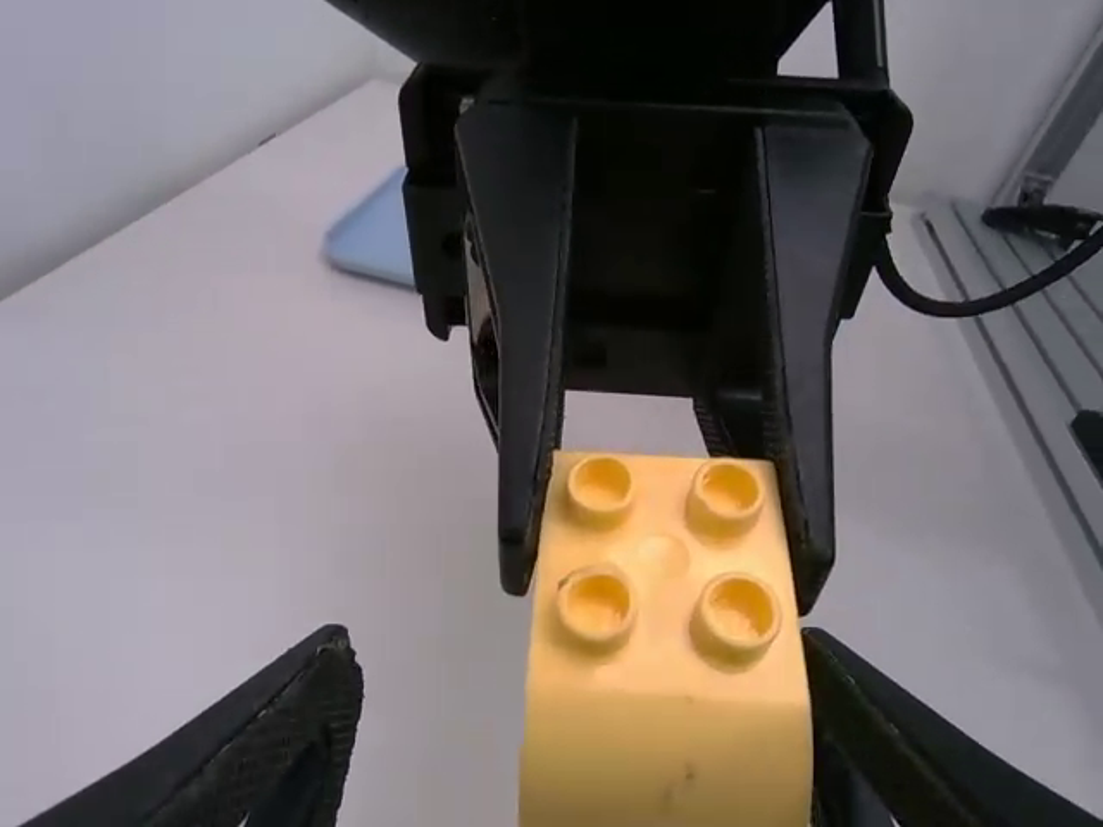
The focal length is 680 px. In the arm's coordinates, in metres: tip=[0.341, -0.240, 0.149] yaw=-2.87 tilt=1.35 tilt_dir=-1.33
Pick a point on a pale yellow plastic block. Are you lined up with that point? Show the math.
Pale yellow plastic block: at (664, 674)
Where the gripper would land if it went straight down: (569, 664)
Error right in the image ≈ 0.008 m
Error up in the image ≈ -0.013 m
Image right, in the arm's axes = (cos(yaw), sin(yaw)) = (cos(-2.87), sin(-2.87)) = (-0.963, -0.268)
Image up, in the arm's axes = (-sin(yaw), cos(yaw)) = (0.268, -0.963)
Move = error right · image right + error up · image up = 0.008 · (-0.963, -0.268) + (-0.013) · (0.268, -0.963) = (-0.011, 0.010) m
New position = tip + move = (0.341, -0.240) + (-0.011, 0.010) = (0.330, -0.230) m
Distance to move = √((-0.011)² + 0.010²) = 0.015 m
Lined up (within 0.02 m)? 0.015 < 0.02, so yes
